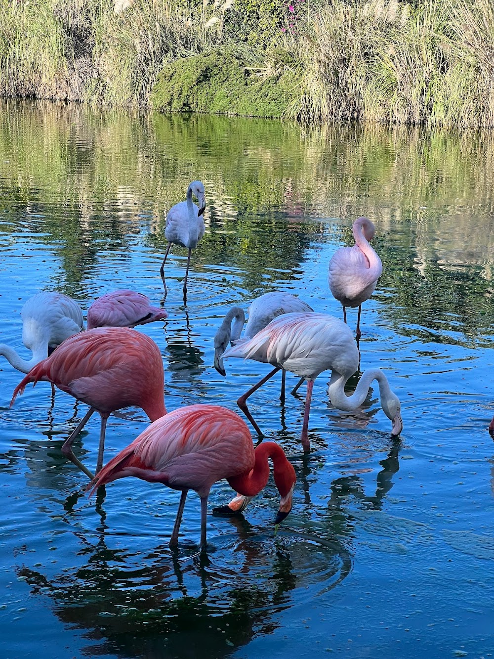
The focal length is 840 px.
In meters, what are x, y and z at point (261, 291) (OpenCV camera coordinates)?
(0.14, -0.37, 8.08)

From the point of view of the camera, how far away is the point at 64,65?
99.8ft

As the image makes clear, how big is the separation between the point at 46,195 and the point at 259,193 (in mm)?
3433

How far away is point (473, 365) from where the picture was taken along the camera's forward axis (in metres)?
6.26

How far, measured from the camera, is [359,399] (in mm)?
4863

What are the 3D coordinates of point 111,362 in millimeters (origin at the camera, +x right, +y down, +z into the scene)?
(-680, 166, 4219)

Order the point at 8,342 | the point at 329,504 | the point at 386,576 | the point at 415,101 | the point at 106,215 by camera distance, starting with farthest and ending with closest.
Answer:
the point at 415,101, the point at 106,215, the point at 8,342, the point at 329,504, the point at 386,576

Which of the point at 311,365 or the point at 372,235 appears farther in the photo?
the point at 372,235

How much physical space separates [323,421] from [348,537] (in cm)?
151

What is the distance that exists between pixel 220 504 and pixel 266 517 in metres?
0.28

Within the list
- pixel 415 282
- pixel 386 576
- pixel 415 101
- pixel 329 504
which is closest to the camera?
pixel 386 576

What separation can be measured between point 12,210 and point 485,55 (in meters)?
12.9

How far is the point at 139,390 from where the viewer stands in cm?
425

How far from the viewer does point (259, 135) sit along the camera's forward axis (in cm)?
2184

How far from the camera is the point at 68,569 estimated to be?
11.9 feet

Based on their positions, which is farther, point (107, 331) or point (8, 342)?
point (8, 342)

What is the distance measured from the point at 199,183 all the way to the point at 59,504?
15.8 feet

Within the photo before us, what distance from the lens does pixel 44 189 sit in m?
13.7

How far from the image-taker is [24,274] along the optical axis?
27.7 feet

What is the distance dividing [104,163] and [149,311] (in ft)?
38.1

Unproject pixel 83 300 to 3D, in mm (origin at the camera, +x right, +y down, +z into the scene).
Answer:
(-1467, -257, 7516)

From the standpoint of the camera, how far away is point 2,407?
5.35 m
